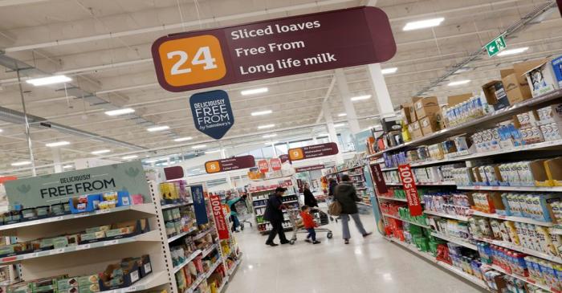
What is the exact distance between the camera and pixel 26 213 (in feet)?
10.1

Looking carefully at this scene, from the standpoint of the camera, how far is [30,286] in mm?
3111

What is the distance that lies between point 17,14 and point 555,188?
9.18 metres

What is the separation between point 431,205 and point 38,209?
4.88m

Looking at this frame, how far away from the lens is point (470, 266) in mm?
4145

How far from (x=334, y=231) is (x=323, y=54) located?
789 centimetres

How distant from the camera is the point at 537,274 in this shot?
3057mm

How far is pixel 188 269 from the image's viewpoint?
4.22 meters

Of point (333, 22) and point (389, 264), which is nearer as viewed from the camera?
point (333, 22)

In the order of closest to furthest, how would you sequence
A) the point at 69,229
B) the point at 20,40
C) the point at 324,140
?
the point at 69,229, the point at 20,40, the point at 324,140

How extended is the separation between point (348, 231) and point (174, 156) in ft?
82.6

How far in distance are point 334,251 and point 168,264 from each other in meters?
4.67

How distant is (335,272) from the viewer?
224 inches

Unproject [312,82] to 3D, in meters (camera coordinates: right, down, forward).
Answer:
(1.47, -2.99, 15.77)

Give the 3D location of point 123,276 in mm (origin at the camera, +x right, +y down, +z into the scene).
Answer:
(-1372, 1131, 2949)

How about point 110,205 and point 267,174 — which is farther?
point 267,174

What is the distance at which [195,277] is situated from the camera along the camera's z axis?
4.39 meters

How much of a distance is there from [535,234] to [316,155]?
12088 mm

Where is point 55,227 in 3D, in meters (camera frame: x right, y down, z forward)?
(-2.32, 0.84, 3.50)

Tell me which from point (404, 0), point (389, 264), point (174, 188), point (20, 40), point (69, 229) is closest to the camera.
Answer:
point (69, 229)

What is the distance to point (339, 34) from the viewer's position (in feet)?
9.83

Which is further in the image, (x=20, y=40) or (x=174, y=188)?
(x=20, y=40)

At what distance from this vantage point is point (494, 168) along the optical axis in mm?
3451
